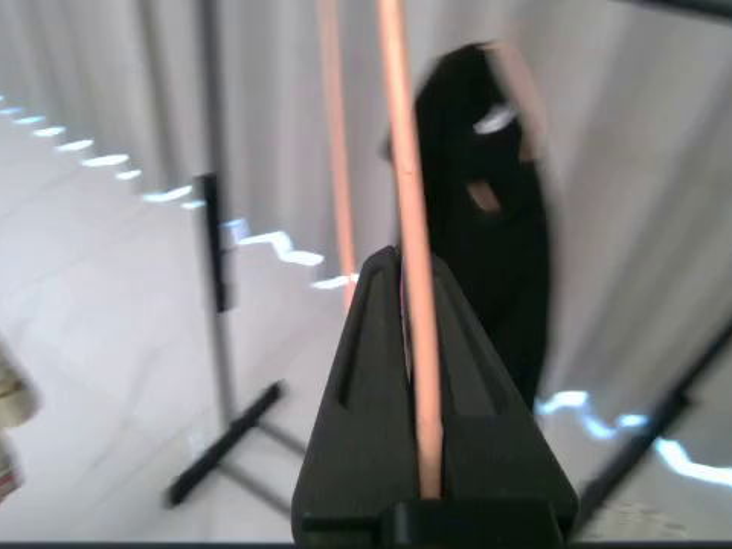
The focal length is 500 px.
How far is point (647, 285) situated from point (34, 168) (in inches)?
88.55

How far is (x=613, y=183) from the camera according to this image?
3.625ft

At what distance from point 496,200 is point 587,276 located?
36.21 inches

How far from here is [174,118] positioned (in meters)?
1.825

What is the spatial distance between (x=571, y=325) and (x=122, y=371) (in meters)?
1.249

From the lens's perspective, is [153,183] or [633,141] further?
[153,183]

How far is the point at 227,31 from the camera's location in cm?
146.6

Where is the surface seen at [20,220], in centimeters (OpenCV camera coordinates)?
(-126.0, -19.8, 176.3)

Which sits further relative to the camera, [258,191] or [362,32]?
[258,191]

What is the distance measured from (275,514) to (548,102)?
1113 millimetres

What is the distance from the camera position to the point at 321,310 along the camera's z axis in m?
1.609

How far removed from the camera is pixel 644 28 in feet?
3.071

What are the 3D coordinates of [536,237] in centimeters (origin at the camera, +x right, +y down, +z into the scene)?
(14.0, -3.1, 40.6)

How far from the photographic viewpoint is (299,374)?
1.423 metres

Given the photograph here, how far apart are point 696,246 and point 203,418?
1.246 m

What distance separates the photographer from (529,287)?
41.5cm

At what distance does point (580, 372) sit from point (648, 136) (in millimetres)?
708

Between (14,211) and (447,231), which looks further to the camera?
(14,211)

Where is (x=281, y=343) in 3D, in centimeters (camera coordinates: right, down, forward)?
(-25.6, 21.1, 149.5)

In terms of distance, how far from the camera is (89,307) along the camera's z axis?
1.506 metres

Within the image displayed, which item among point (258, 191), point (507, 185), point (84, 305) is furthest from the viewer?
point (258, 191)

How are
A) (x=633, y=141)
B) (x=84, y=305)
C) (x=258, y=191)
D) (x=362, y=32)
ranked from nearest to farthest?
(x=633, y=141)
(x=362, y=32)
(x=84, y=305)
(x=258, y=191)

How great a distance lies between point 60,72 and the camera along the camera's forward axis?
6.709ft
